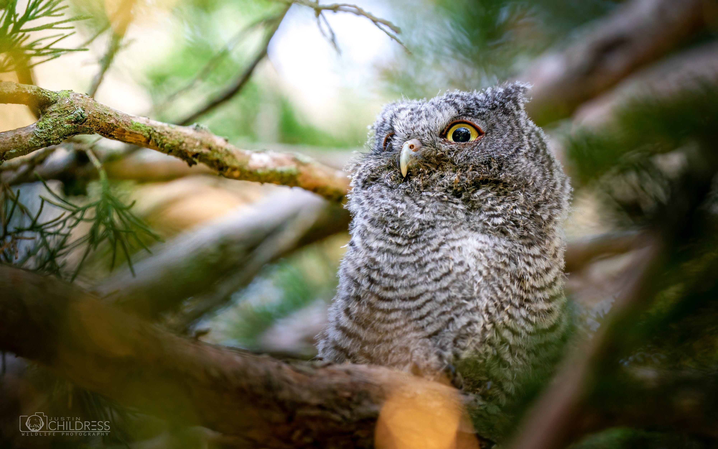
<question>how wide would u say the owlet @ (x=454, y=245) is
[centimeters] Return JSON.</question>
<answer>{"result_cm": 11.1}</answer>
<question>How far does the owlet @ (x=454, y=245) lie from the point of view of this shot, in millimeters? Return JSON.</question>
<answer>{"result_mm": 260}</answer>
